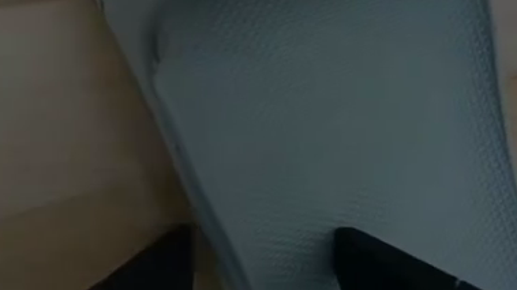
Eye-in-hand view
- Could you tell me how far to the left or right the grey slide is from the fingers (millimeters)?
- Probably 11 millimetres right.
- How far forward along the gripper's pointing direction does the grey slide sit relative to the gripper's fingertips (millimeters)?
- 23 millimetres along the approach axis.
